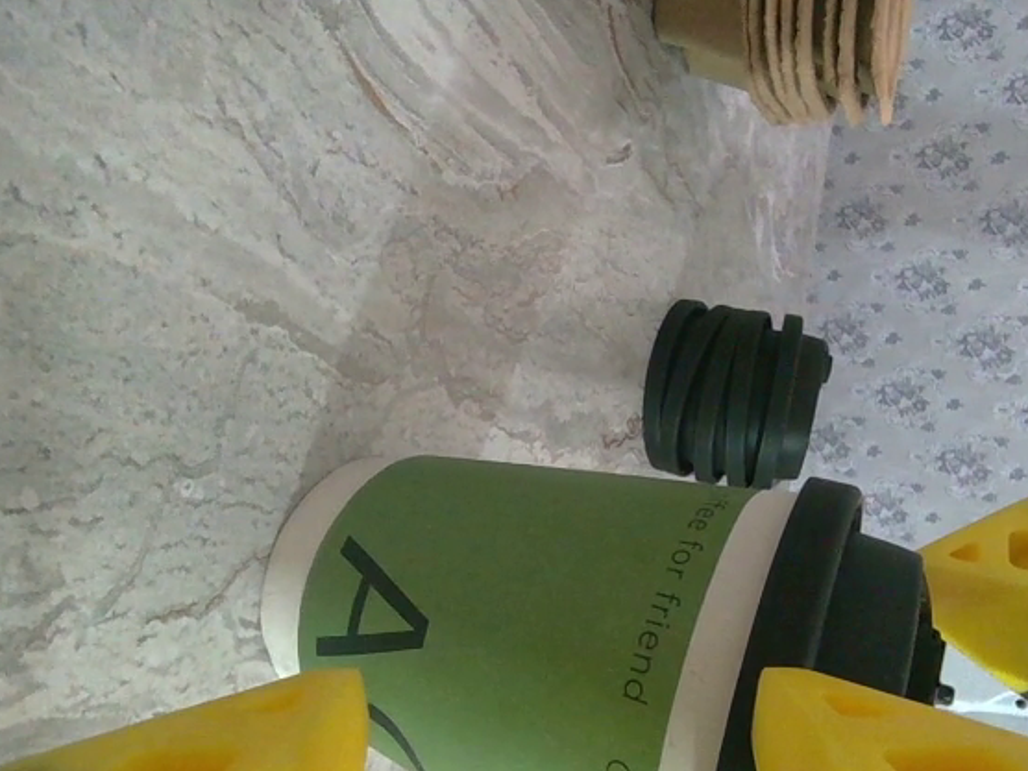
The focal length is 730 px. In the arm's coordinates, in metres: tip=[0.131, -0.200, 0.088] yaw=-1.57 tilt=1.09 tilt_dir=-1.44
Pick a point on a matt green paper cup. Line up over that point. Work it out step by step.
Matt green paper cup: pixel (561, 636)
Going straight down, the gripper lands at: (149, 559)
Error right in the image: about 0.019 m
Error up in the image: about -0.004 m
Image right, in the arm's axes = (cos(yaw), sin(yaw)) = (cos(-1.57), sin(-1.57)) = (0.001, -1.000)
Image up, in the arm's axes = (-sin(yaw), cos(yaw)) = (1.000, 0.001)
Move = error right * image right + error up * image up = 0.019 * (0.001, -1.000) + (-0.004) * (1.000, 0.001) = (-0.004, -0.019) m
Goal = tip + move = (0.131, -0.200) + (-0.004, -0.019) = (0.127, -0.219) m
Length of the move = sqrt((-0.004)^2 + (-0.019)^2) = 0.019 m
Lined up before the move (within 0.02 m)? 0.019 < 0.02, so yes
